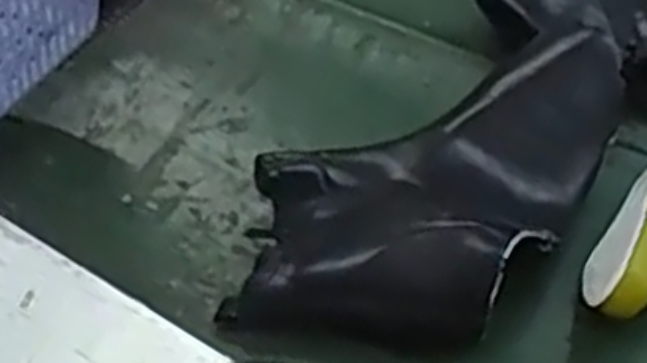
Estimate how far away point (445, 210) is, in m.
0.60
